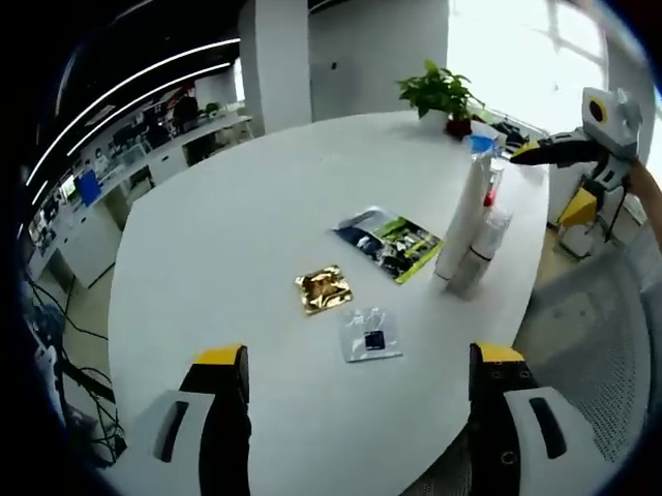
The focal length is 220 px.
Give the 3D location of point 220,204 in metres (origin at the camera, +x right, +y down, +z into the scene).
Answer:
(-0.318, -0.121, 0.451)

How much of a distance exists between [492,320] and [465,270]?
0.281 feet

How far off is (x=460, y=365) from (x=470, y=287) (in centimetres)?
9.5

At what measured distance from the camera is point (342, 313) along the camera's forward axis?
254 millimetres

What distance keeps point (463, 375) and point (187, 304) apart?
0.380 meters

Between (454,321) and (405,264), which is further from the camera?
(405,264)

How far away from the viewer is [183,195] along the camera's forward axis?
1.688ft

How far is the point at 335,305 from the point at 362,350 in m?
0.068

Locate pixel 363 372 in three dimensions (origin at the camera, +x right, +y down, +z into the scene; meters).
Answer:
(0.011, 0.122, 0.203)

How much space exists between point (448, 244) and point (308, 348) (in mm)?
190

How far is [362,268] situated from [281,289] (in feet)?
0.378

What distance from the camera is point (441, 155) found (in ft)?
2.126

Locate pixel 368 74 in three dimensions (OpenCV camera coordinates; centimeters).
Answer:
(20.3, -227.3, 208.5)

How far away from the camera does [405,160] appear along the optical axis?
0.592 metres

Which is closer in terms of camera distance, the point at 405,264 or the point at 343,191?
the point at 405,264

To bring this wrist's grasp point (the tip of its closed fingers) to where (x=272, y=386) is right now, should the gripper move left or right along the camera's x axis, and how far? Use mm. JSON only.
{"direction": "left", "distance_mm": 82}

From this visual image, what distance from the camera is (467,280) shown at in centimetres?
23.7

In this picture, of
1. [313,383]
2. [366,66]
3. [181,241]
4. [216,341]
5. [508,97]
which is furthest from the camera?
[366,66]

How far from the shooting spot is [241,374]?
77mm

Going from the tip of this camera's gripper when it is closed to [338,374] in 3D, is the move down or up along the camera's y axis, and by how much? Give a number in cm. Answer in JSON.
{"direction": "down", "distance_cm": 7.4}

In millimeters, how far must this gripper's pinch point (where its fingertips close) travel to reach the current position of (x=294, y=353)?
127

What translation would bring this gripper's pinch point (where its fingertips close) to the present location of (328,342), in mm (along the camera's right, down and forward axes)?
(-24, 47, 104)

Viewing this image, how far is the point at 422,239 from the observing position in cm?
34.2

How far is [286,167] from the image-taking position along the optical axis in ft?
1.871

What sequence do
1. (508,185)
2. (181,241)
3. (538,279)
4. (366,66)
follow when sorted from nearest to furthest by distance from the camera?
(538,279) → (181,241) → (508,185) → (366,66)

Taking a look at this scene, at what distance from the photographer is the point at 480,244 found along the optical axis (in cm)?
20.2
